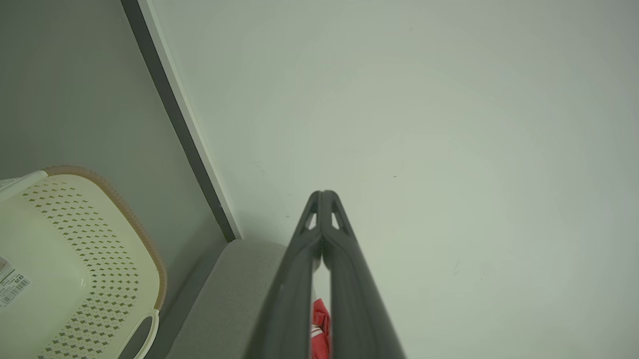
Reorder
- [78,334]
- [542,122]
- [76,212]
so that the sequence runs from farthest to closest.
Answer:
[542,122]
[78,334]
[76,212]

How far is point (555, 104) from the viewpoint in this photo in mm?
433

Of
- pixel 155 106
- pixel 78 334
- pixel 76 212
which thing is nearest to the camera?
pixel 76 212

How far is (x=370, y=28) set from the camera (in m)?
0.45

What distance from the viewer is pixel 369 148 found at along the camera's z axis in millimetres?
558

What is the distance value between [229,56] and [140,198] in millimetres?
375

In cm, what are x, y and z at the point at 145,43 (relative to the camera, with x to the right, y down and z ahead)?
(-38.3, -31.6, 49.2)

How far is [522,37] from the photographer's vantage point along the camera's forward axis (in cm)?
40.3

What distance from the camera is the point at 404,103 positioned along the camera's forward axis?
49.6 cm

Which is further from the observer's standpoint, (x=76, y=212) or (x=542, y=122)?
(x=542, y=122)

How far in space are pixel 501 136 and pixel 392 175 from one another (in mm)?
230

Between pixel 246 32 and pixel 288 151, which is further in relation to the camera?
pixel 288 151

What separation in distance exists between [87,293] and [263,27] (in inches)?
23.77

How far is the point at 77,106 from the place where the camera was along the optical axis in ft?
1.34

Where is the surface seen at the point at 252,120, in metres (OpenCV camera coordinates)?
(-0.171, -0.171, 0.586)

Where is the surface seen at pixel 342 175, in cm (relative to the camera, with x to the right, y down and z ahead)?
(5.1, -3.7, 61.1)

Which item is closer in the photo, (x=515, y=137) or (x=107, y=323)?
(x=107, y=323)

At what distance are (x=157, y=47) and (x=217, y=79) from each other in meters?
0.14

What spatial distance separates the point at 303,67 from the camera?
0.51 metres

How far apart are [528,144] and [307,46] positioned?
496 millimetres

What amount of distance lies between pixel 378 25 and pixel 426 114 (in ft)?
0.64

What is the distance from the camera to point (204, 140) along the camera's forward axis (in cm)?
61.5

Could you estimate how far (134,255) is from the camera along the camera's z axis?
37.1cm
